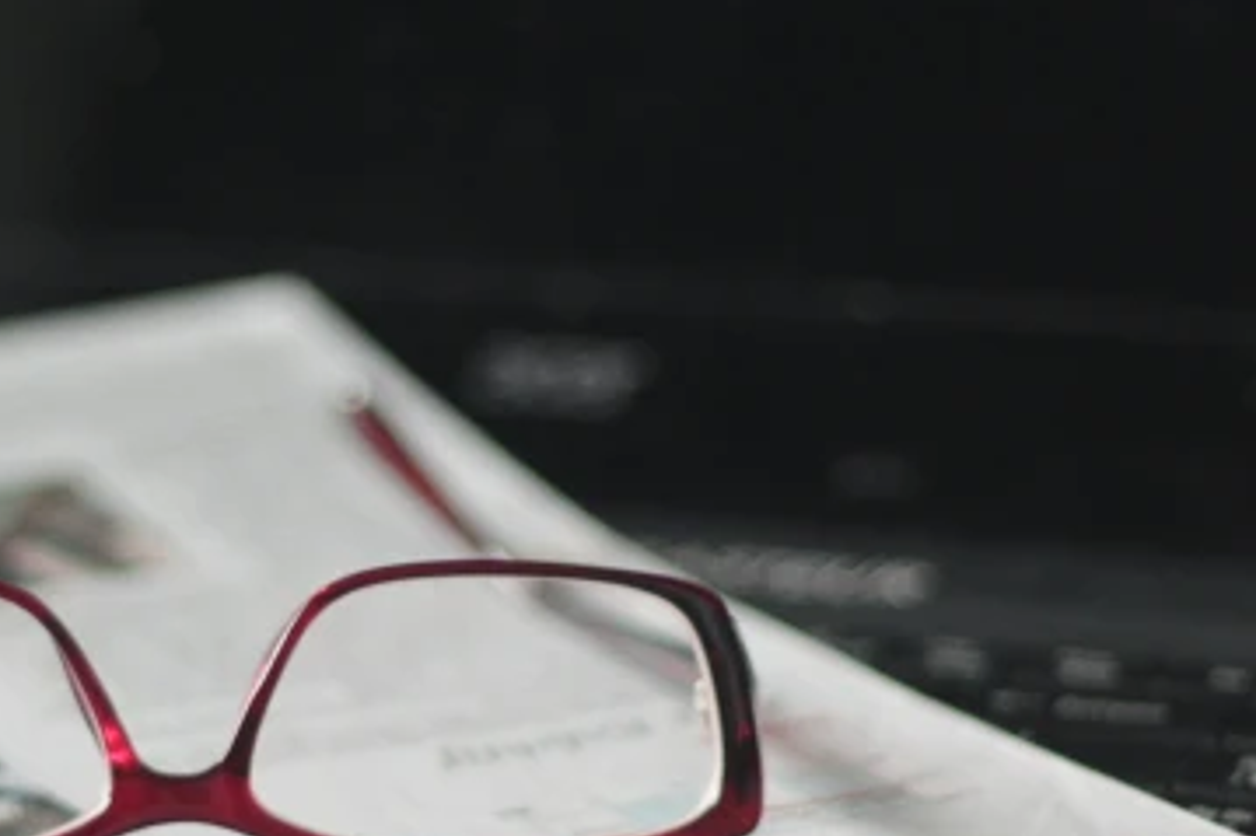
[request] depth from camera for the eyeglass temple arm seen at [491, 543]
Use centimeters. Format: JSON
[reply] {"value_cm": 57.5}
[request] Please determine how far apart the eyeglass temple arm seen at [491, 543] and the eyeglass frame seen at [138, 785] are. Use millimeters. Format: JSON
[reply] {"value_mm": 123}
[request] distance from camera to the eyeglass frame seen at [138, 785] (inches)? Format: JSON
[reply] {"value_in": 18.1}
